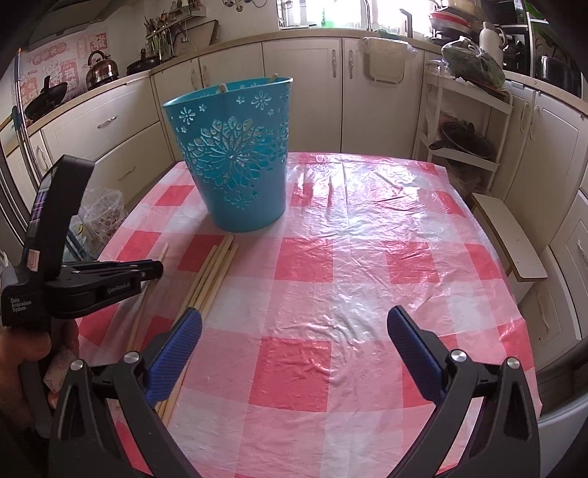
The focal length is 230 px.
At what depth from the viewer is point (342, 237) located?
9.56 inches

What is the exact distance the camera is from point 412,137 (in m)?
0.899

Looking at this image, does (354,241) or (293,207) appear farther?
(293,207)

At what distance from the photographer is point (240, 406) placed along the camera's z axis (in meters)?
0.128

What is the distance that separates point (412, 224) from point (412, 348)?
208 millimetres

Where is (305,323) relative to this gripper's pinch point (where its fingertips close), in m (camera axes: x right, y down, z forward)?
(0.008, 0.026, 0.046)

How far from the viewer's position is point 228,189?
0.690 ft

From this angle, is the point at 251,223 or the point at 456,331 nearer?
the point at 456,331

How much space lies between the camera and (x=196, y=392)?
133mm

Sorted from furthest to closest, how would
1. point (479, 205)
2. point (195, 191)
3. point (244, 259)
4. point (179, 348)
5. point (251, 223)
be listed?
point (479, 205) > point (195, 191) > point (251, 223) > point (244, 259) > point (179, 348)

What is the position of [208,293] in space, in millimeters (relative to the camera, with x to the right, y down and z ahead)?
(-80, 45, 199)

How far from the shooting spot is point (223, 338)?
16.8 centimetres

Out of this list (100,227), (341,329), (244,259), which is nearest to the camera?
(341,329)

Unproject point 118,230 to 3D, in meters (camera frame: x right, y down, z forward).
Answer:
(-0.264, -0.023, 0.263)

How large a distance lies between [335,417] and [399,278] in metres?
0.137

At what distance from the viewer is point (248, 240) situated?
249mm

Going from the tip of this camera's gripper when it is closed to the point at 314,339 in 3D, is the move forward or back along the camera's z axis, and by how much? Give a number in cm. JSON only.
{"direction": "forward", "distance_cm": 3.6}

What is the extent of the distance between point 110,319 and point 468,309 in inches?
14.24

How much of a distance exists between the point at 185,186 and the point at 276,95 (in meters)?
0.248

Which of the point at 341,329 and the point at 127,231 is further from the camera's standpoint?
the point at 127,231

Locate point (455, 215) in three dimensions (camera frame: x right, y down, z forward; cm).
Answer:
(22.7, -4.4, 25.6)

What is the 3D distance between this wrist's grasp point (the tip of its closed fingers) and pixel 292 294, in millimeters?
68

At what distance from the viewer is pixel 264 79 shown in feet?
0.709

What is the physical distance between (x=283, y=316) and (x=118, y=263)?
0.170 m

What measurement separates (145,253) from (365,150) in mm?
1082

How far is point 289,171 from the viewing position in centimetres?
35.1

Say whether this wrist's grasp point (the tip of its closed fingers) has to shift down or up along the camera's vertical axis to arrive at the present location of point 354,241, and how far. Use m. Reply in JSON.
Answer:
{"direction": "up", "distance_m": 0.042}
